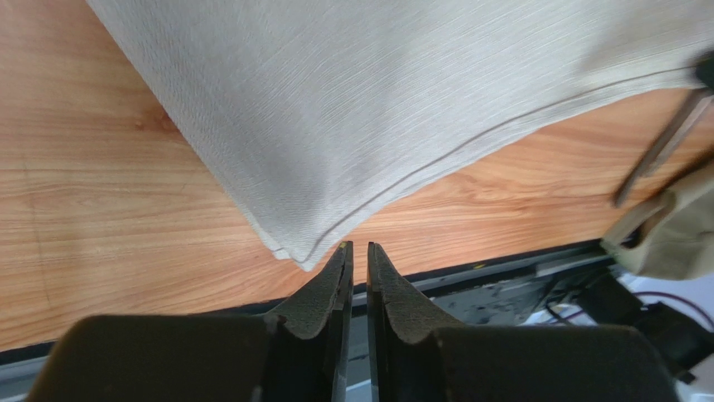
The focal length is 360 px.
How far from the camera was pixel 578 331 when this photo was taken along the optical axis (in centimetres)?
3.3

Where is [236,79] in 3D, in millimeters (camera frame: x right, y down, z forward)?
(-44, -44, 126)

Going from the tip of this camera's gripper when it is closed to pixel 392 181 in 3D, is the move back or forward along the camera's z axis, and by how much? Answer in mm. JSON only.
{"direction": "forward", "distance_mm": 41}

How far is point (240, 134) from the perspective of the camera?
139 millimetres

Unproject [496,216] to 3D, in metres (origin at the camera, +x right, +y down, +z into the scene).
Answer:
(0.103, 0.009, 0.278)

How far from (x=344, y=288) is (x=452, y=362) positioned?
0.070 meters

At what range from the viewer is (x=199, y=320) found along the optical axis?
0.033m

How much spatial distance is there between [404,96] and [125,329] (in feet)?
0.486

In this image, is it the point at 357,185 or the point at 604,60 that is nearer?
the point at 357,185

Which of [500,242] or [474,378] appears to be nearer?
[474,378]

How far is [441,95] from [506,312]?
0.339 m

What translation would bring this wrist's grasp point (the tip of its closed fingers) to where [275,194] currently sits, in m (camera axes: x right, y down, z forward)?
(-0.038, -0.024, 0.014)

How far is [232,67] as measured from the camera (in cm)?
12.3

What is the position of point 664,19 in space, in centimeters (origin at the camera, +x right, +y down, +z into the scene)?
(17.0, -10.4, 20.1)

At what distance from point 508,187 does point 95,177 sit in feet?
0.786

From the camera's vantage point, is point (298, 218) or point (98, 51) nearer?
point (98, 51)

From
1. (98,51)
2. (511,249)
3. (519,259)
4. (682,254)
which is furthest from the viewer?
(682,254)

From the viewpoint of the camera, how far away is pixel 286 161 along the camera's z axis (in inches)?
6.10

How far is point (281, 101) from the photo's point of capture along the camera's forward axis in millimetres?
138

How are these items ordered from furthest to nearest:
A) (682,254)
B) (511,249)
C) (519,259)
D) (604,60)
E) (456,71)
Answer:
(682,254) → (519,259) → (511,249) → (604,60) → (456,71)

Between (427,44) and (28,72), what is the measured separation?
0.441 feet

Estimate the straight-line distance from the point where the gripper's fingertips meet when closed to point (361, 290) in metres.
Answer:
0.122

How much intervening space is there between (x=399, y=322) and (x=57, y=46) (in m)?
0.119

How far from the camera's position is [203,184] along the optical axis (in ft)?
0.490

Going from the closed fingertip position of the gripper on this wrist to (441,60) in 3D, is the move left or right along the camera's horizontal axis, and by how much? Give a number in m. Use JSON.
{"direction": "right", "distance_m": 0.036}

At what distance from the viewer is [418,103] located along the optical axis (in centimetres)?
16.8

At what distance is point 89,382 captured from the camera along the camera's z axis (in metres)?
0.030
